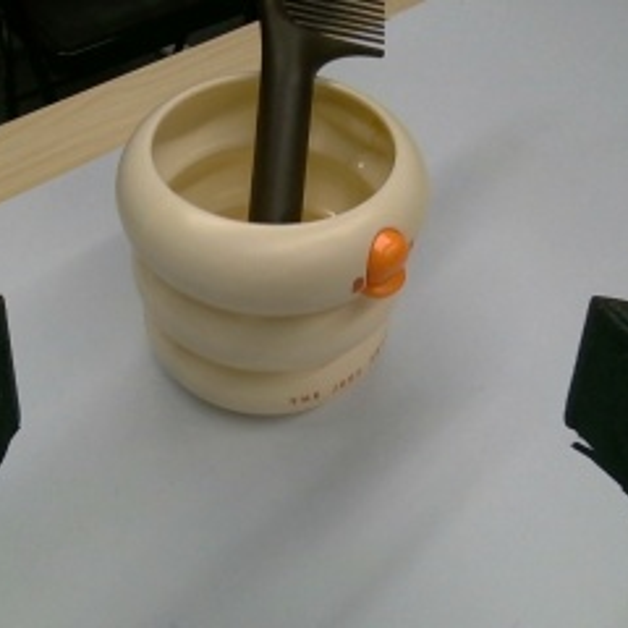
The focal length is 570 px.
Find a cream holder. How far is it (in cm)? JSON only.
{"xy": [268, 294], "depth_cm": 16.5}
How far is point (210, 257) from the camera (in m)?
0.161
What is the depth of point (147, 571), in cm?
19.2
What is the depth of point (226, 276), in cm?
16.2
